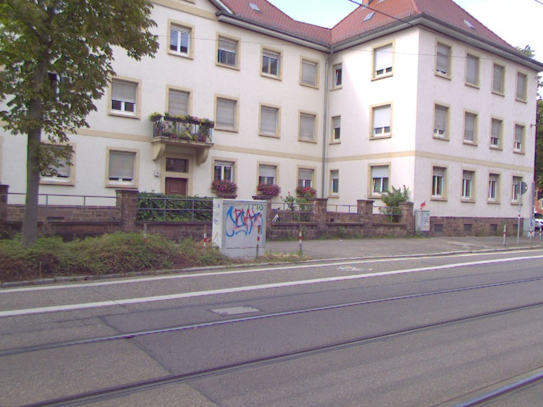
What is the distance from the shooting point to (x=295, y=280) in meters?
8.91

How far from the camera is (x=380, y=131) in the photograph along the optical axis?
81.2 ft

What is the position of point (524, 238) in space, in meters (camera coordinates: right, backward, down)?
(12.84, -24.49, 1.73)

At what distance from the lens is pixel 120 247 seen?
9.65 m

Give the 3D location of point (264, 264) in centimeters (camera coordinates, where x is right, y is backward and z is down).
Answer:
(-18, -1126, 141)

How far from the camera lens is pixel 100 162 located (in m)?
19.6

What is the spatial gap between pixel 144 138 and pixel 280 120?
7965 mm

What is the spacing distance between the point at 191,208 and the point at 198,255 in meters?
5.50

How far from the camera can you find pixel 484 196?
89.4 ft

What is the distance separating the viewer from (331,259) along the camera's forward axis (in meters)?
12.6

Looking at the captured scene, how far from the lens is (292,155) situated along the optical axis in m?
26.2

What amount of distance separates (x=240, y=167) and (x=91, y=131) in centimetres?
766

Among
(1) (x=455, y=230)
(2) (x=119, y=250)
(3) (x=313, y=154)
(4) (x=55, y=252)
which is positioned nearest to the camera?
(4) (x=55, y=252)

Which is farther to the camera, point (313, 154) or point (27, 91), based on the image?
point (313, 154)

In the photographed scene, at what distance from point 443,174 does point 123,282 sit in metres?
20.3

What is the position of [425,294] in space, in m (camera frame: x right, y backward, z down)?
(2.65, -8.22, 1.51)

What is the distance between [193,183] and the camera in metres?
22.4

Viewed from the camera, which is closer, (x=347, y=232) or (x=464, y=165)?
(x=347, y=232)

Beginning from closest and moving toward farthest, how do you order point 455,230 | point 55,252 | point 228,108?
1. point 55,252
2. point 228,108
3. point 455,230

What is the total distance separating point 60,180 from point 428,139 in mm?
17321

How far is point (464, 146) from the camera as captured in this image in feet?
84.7

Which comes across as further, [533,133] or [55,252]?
[533,133]

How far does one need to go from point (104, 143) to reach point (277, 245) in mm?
9310
